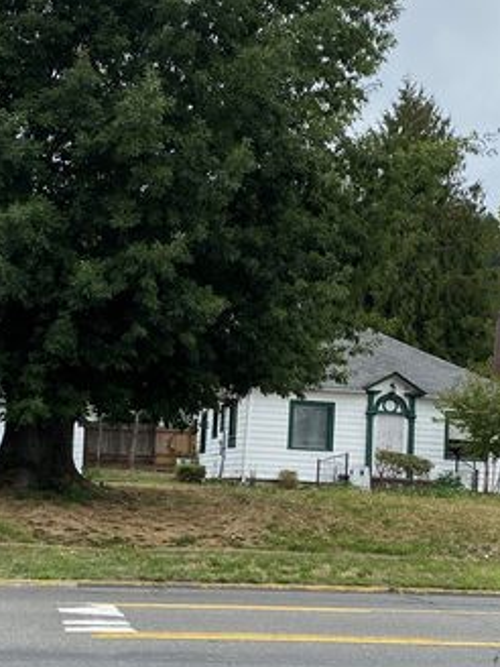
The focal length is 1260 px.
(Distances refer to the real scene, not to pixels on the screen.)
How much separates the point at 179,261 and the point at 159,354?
7.16 feet

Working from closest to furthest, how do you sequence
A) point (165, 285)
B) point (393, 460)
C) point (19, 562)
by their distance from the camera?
point (19, 562) < point (165, 285) < point (393, 460)

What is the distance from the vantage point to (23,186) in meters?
18.2

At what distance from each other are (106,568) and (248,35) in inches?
345

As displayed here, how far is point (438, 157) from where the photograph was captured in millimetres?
22504

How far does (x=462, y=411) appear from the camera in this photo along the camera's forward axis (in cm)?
3329

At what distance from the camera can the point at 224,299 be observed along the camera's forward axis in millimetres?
18285

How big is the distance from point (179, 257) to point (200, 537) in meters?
4.43

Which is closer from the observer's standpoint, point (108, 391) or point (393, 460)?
point (108, 391)

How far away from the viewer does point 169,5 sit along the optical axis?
59.7ft

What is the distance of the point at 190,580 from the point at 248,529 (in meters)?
4.88

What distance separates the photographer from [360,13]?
22.5 metres

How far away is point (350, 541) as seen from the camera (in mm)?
19398

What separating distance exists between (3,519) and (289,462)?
18.3 metres

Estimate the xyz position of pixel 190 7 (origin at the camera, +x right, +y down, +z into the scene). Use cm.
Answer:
(-89, -486, 1899)

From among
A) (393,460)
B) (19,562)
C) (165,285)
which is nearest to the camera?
(19,562)

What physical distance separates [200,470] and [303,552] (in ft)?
54.2

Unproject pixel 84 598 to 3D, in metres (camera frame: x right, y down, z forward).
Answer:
(-1.71, 2.75, 12.97)

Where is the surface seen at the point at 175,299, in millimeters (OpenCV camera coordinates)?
(-1054, -474, 17977)

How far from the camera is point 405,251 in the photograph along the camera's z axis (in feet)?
88.7

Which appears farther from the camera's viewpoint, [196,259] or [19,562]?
[196,259]

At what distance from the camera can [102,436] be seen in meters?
43.7

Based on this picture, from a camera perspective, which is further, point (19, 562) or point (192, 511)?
point (192, 511)
